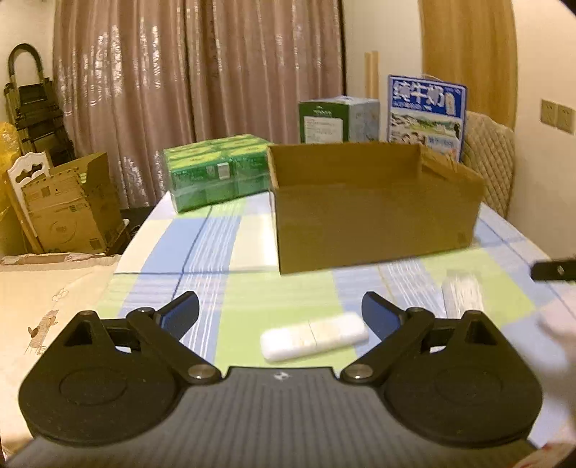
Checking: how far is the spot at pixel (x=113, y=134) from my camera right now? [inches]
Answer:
about 54.5 inches
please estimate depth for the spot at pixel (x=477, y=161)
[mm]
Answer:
about 724 millimeters
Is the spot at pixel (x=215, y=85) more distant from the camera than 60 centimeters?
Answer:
yes
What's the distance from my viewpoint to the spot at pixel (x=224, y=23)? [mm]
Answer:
about 1155 millimeters
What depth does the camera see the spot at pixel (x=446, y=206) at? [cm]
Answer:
about 33.9 centimeters
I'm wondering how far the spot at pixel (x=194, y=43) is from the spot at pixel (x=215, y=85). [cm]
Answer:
about 28.7 centimeters
